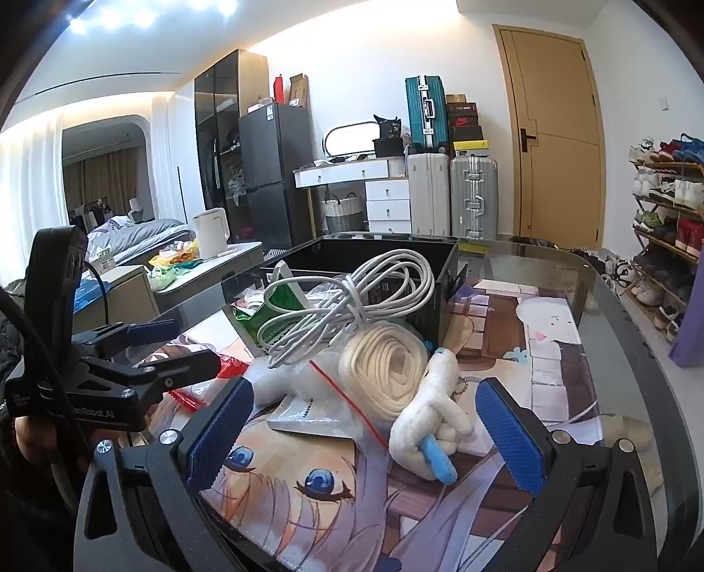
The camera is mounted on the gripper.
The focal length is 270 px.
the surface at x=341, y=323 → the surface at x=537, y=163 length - 2470 millimeters
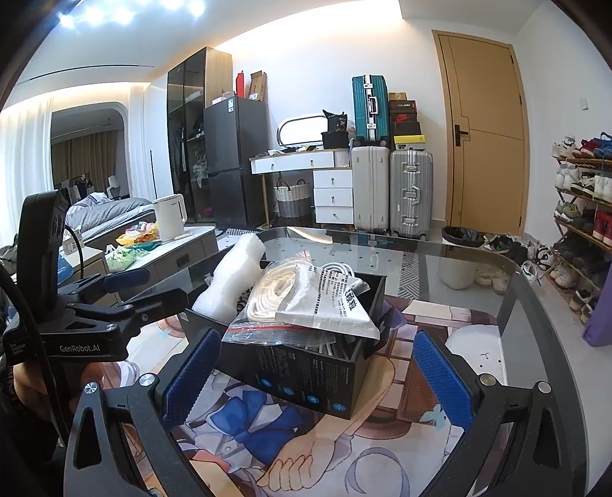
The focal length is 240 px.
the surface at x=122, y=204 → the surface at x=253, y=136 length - 1494 millimeters
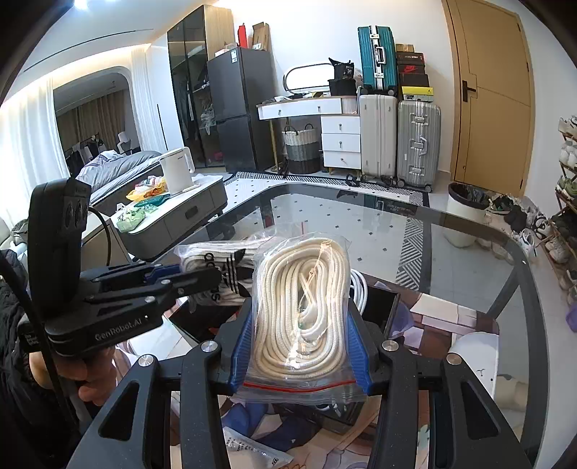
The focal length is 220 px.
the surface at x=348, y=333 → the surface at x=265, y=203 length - 512 millimeters
